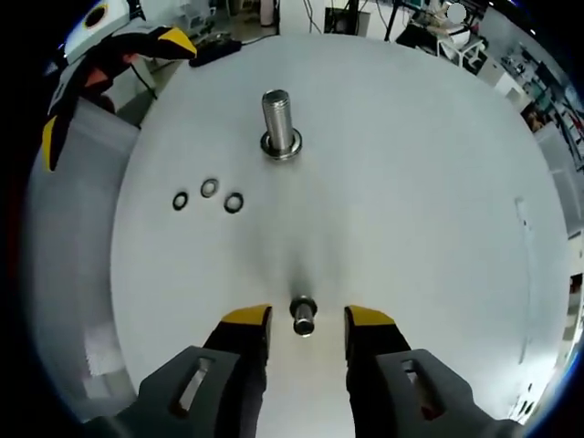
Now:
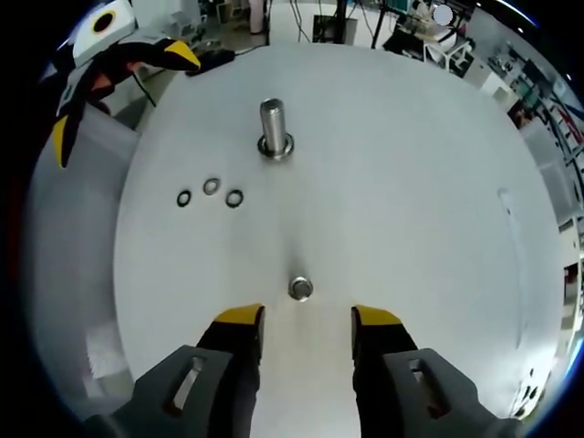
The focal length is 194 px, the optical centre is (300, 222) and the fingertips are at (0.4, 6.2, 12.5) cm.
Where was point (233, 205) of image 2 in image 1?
[233, 210]
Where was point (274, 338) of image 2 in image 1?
[279, 340]
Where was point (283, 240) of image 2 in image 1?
[286, 246]
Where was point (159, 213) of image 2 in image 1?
[156, 214]
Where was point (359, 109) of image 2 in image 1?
[372, 104]
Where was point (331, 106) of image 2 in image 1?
[343, 101]
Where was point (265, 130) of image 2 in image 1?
[268, 126]
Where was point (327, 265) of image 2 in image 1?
[330, 270]
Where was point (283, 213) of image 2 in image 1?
[287, 219]
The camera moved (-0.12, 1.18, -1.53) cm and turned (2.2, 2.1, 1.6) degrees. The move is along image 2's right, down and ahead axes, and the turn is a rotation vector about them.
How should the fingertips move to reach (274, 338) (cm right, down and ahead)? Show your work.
Match in image 1: (279, 340)
Lens distortion: too large to triangulate
Depth ≈ 13.8 cm
Right of the camera ≈ -2.1 cm
Down from the camera ≈ 9.4 cm
From the fingertips = (right, down, depth) - fingertips = (-2.1, 9.4, 13.8) - (0.4, 6.2, 12.5) = (-2.5, 3.2, 1.3) cm
Would closing now pinch that exact spot? no
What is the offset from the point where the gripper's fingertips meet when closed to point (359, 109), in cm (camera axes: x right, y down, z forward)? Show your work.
Match in image 1: (372, 104)
Lens distortion: too large to triangulate
Depth ≈ 22.3 cm
Right of the camera ≈ 8.0 cm
Down from the camera ≈ -15.5 cm
From the fingertips = (right, down, depth) - fingertips = (8.0, -15.5, 22.3) - (0.4, 6.2, 12.5) = (7.6, -21.7, 9.8) cm
Would closing now pinch that exact spot? no
